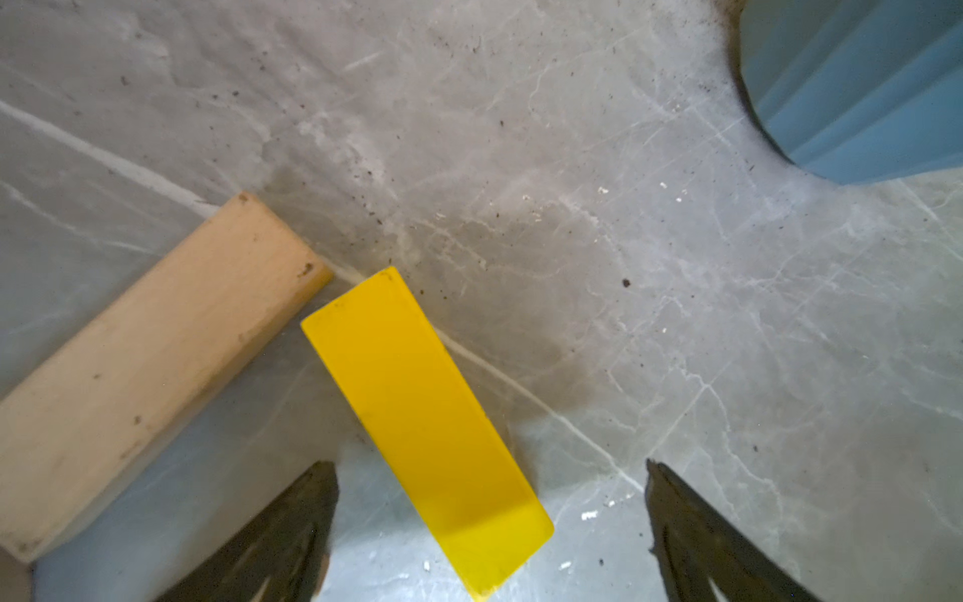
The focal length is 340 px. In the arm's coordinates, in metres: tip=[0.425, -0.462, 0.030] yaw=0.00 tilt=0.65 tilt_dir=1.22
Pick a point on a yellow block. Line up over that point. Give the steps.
Yellow block: at (422, 422)
Spot straight below the gripper: (480, 475)
Error right in the picture ≈ -0.018 m
Error up in the picture ≈ 0.015 m
Picture right, in the arm's axes = (cos(yaw), sin(yaw)) = (cos(0.00), sin(0.00)) = (1.000, 0.000)
Picture up, in the arm's axes = (-sin(yaw), cos(yaw)) = (0.000, 1.000)
Move = error right · picture right + error up · picture up = -0.018 · (1.000, 0.000) + 0.015 · (0.000, 1.000) = (-0.018, 0.015) m
New position = tip + move = (0.425, -0.462) + (-0.018, 0.015) = (0.407, -0.447) m
Distance to move = √((-0.018)² + 0.015²) = 0.023 m
Already lined up (within 0.02 m)? 0.023 ≥ 0.02, so no
